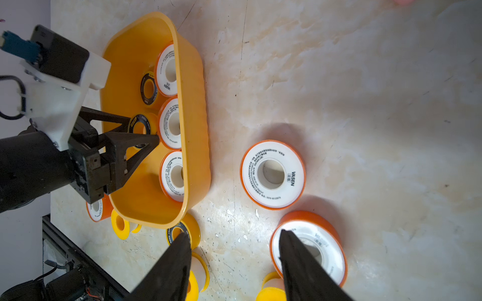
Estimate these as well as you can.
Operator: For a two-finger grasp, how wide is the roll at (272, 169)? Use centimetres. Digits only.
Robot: 7.2
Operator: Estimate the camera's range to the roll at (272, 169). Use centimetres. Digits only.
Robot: 20.8
